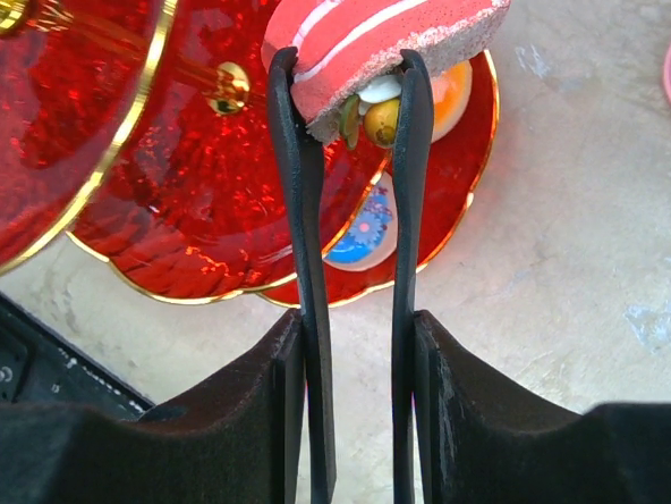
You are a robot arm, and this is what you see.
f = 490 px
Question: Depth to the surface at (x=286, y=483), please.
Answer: 104mm.

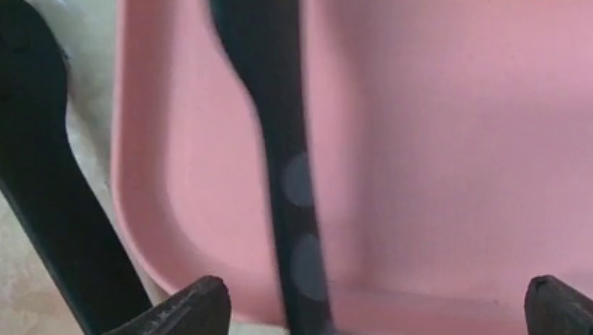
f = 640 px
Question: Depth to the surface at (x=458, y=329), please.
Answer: 168mm.

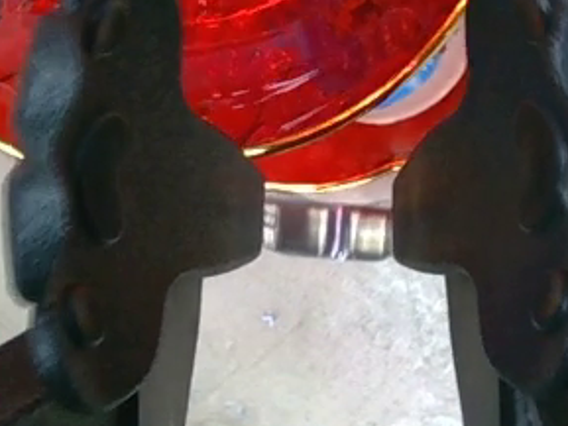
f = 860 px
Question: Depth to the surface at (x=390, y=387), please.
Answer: 339mm.

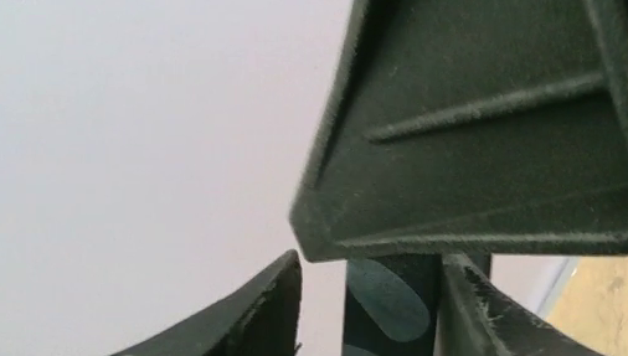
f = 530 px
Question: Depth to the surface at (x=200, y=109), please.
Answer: 561mm.

